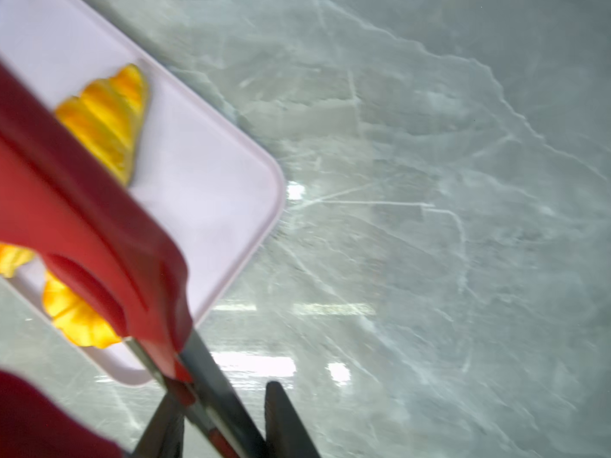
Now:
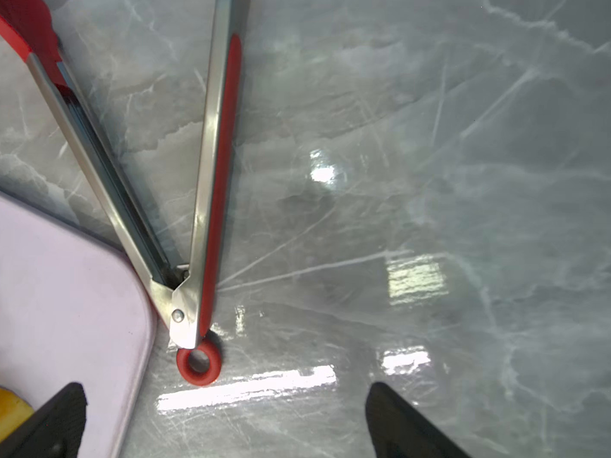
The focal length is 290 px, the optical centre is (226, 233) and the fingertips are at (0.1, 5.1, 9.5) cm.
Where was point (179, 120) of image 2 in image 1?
[330, 94]
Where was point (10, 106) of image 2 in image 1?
[212, 41]
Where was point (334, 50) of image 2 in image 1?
[427, 90]
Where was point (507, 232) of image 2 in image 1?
[480, 208]
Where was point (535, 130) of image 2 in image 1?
[505, 163]
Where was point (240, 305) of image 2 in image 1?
[333, 213]
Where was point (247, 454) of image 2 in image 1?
[309, 306]
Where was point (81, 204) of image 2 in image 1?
[245, 122]
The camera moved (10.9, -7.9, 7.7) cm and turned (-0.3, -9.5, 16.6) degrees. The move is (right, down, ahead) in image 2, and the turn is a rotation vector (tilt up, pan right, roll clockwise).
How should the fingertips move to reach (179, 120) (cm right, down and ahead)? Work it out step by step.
Same point in image 1: (330, 94)
Lens distortion: small
Corrected for the turn = (330, 94) rotated by (0.3, 9.5, -16.6) degrees = (339, 50)
Shift in x = 339 − 179 = 160 px
Pixels from centre = 339 − 226 = 113 px
Depth = (focal length × move right − pixels from centre × move ahead) ÷ shift = (290 × 10.9 − 113 × 7.7) ÷ 160 = (3161 − 870.1) ÷ 160 = 2290.9 ÷ 160 = 14.3 cm
Right of the camera ≈ -2.3 cm
Down from the camera ≈ -5.2 cm
Offset = (right, down, depth) − fingertips = (-2.3, -5.2, 14.3) − (0.1, 5.1, 9.5) = (-2.4, -10.3, 4.8) cm
If I closed now, would that point be between the fingertips? no
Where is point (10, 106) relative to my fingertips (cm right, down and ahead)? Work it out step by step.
Same point in image 1: (212, 41)
Lens distortion: small
Corrected for the turn = (212, 41) rotated by (0.3, 9.5, -16.6) degrees = (205, 46)
Shift in x = 205 − 10 = 195 px
Pixels from centre = 205 − 226 = -21 px
Depth = (focal length × move right − pixels from centre × move ahead) ÷ shift = (290 × 10.9 − (-21) × 7.7) ÷ 195 = (3161 − (-161.7)) ÷ 195 = 3322.7 ÷ 195 = 17.0 cm
Right of the camera ≈ -12.7 cm
Down from the camera ≈ -6.9 cm
Offset = (right, down, depth) − fingertips = (-12.7, -6.9, 17.0) − (0.1, 5.1, 9.5) = (-12.8, -12.0, 7.5) cm
If I closed now, would that point be between the fingertips? no
